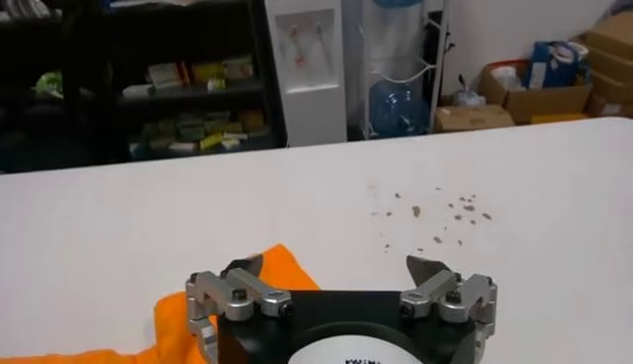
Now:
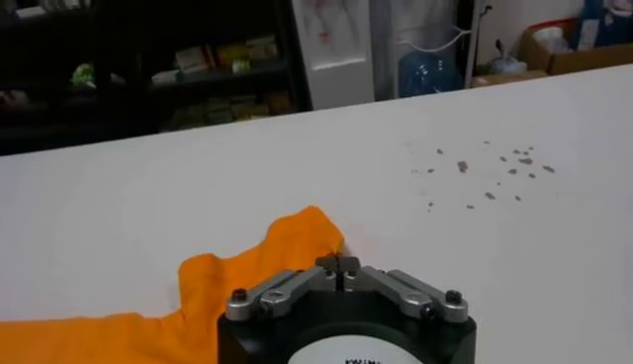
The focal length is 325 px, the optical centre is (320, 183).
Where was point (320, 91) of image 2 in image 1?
[294, 115]
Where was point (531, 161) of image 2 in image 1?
[473, 208]
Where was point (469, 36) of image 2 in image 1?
[434, 70]
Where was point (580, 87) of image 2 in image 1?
[517, 140]
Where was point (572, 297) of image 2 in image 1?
[497, 333]
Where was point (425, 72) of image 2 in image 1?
[394, 101]
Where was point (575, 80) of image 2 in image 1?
[514, 134]
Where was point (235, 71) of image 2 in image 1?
[210, 89]
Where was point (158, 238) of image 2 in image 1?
[132, 273]
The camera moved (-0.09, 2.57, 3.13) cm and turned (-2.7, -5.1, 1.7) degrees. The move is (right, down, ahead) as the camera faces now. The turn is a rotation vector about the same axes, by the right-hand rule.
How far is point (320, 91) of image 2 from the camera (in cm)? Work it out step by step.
Match in image 1: (294, 115)
Lens distortion: small
Corrected for the turn = (294, 115) rotated by (2.7, 5.1, -1.7) degrees = (321, 99)
Shift in y = 99 - 91 = 8 px, too small to triangulate
Estimated depth ≈ 149.5 cm
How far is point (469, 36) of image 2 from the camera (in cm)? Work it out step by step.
Match in image 1: (434, 70)
Lens distortion: small
Corrected for the turn = (434, 70) rotated by (2.7, 5.1, -1.7) degrees = (466, 44)
Shift in y = 44 - 36 = 8 px, too small to triangulate
Estimated depth ≈ 142.1 cm
